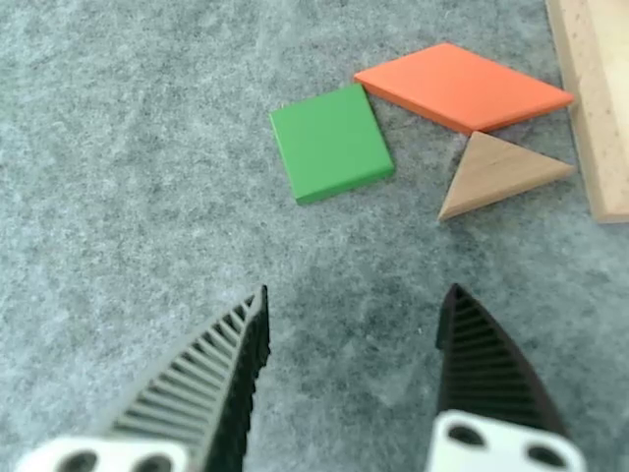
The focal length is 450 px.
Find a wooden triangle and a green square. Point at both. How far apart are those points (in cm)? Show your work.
Wooden triangle: at (501, 171), depth ≈ 13.7 cm
Green square: at (331, 140), depth ≈ 14.4 cm
Offset in the image plane ≈ 5.3 cm
Depth offset = 14.4 − 13.7 = 0.7 cm
Distance = √(offset in the image plane² + depth offset²) = √(5.3² + 0.7²) = 5.3 cm
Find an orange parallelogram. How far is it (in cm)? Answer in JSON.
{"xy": [461, 85], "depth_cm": 14.7}
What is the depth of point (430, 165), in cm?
14.5
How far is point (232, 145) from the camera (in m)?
0.152
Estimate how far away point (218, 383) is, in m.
0.090
